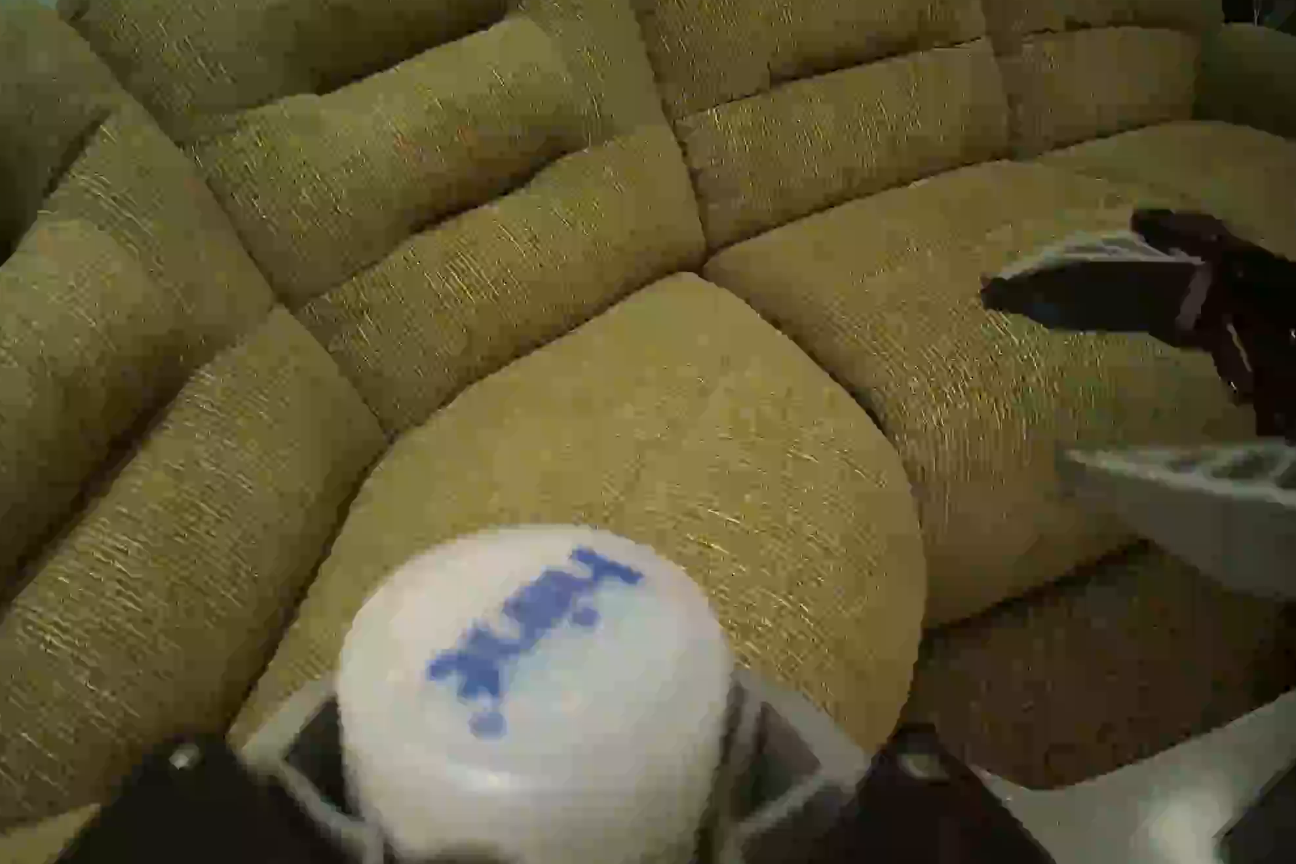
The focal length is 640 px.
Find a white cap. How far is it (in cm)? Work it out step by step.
Location: (535, 680)
Opposite edges: (339, 661), (720, 737)
Size in the image = √((720 − 339)² + (737 − 661)²) = 389 px
Actual size ≈ 5.1 cm
Distance from the camera = focal length × actual size / size in the image = 640 × 5.1 / 389 = 8.4 cm
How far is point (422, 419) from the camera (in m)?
0.828
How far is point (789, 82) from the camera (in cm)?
91.5
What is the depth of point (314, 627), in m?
0.574
